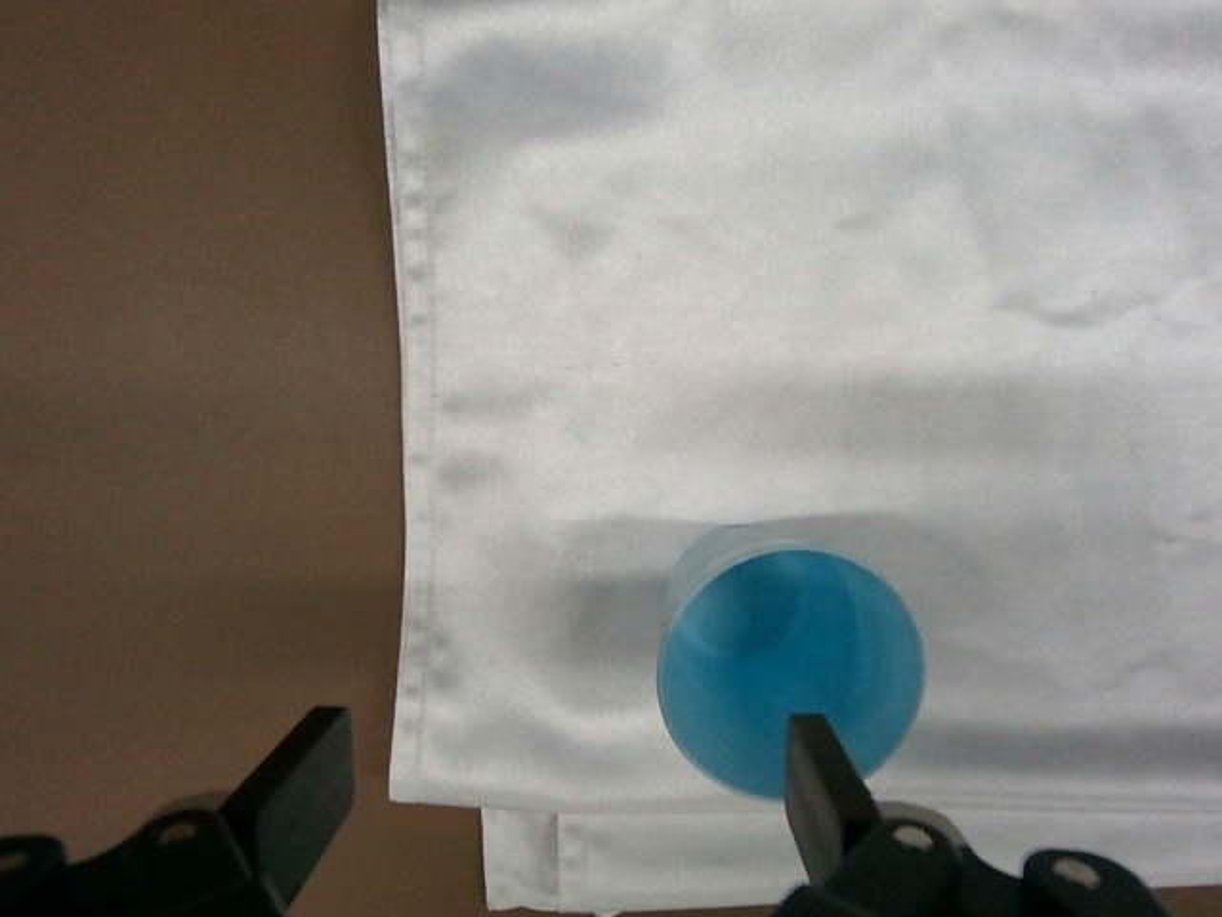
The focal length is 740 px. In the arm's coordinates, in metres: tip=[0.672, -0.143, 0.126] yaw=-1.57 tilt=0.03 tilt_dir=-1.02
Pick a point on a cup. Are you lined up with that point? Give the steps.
Cup: at (795, 663)
Where the gripper would land: (582, 605)
Error right in the picture ≈ 0.079 m
Error up in the picture ≈ -0.021 m
Picture right, in the arm's axes = (cos(yaw), sin(yaw)) = (cos(-1.57), sin(-1.57)) = (0.001, -1.000)
Picture up, in the arm's axes = (-sin(yaw), cos(yaw)) = (1.000, 0.001)
Move = error right × picture right + error up × picture up = 0.079 × (0.001, -1.000) + (-0.021) × (1.000, 0.001) = (-0.021, -0.079) m
Target = tip + move = (0.672, -0.143) + (-0.021, -0.079) = (0.651, -0.222) m
Distance to move = √((-0.021)² + (-0.079)²) = 0.082 m
Lined up (within 0.02 m)? 0.082 ≥ 0.02, so no
